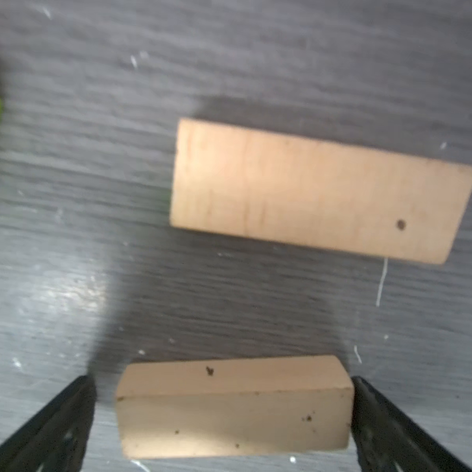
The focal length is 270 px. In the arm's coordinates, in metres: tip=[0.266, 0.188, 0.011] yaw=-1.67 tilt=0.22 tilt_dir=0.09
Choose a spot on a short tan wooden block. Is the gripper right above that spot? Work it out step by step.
Short tan wooden block: pixel (235, 412)
Where the gripper would land: (221, 387)
Error right in the image ≈ 0.005 m
Error up in the image ≈ 0.004 m
Image right, in the arm's axes = (cos(yaw), sin(yaw)) = (cos(-1.67), sin(-1.67)) = (-0.099, -0.995)
Image up, in the arm's axes = (-sin(yaw), cos(yaw)) = (0.995, -0.099)
Move = error right · image right + error up · image up = 0.005 · (-0.099, -0.995) + 0.004 · (0.995, -0.099) = (0.003, -0.005) m
Target = tip + move = (0.266, 0.188) + (0.003, -0.005) = (0.269, 0.183) m
Distance to move = √(0.003² + (-0.005)²) = 0.006 m
Lined up (within 0.02 m)? 0.006 < 0.02, so yes
